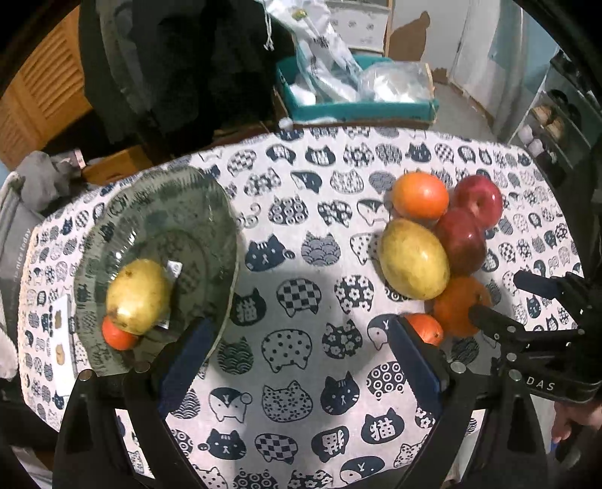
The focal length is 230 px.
Where along the depth axis is point (345, 356), counting from the camera (cm)?
18.4 cm
what depth is point (145, 297) at
In cm, please.
16.7 cm
What's the depth to point (268, 84) (cm)?
45.4 cm
